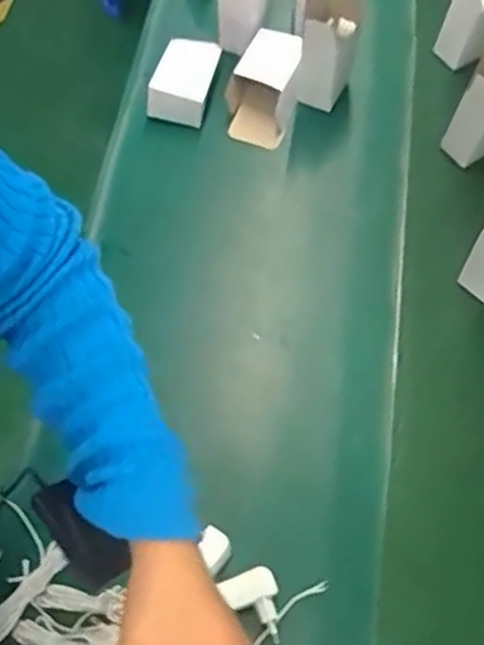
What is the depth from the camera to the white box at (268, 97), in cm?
87.0
